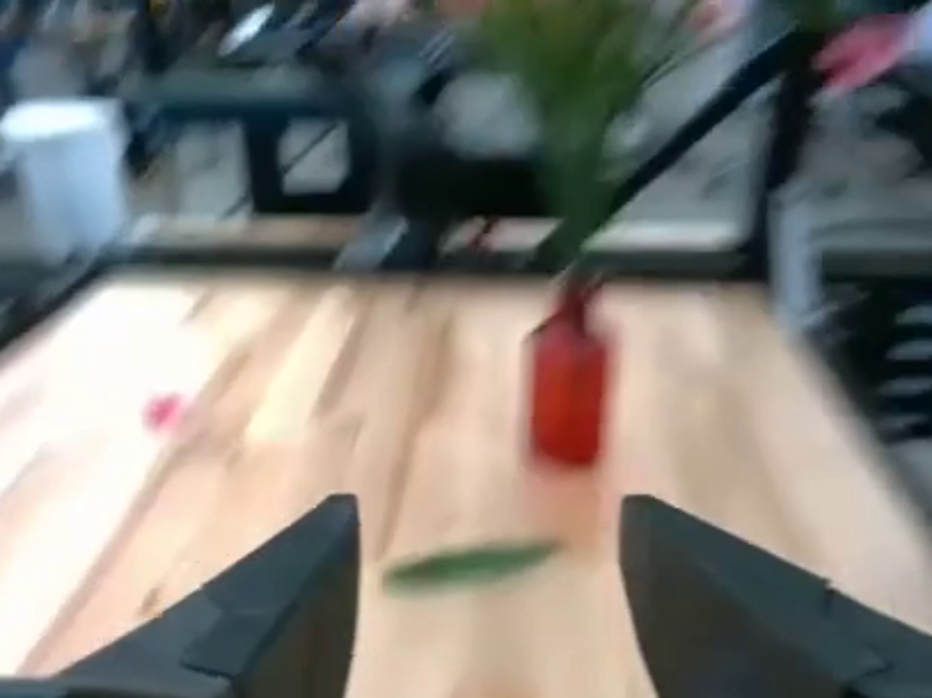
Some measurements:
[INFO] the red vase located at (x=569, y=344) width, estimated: 49mm
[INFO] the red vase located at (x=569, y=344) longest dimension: 123mm
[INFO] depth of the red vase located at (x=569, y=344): 475mm
